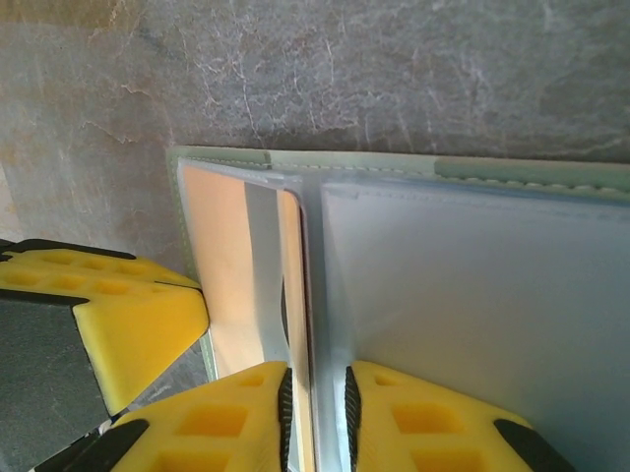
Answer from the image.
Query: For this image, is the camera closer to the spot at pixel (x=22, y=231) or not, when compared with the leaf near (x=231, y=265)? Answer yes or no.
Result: No
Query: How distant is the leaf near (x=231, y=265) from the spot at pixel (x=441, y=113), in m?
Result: About 0.079 meters, straight-line.
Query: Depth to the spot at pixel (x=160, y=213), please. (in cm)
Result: Approximately 16.0 centimeters.
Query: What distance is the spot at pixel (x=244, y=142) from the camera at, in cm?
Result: The spot at pixel (x=244, y=142) sits about 10.7 centimeters away.
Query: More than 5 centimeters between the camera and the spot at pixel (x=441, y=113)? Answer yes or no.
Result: Yes
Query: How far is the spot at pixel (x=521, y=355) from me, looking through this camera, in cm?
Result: Estimated at 6.5 centimeters.
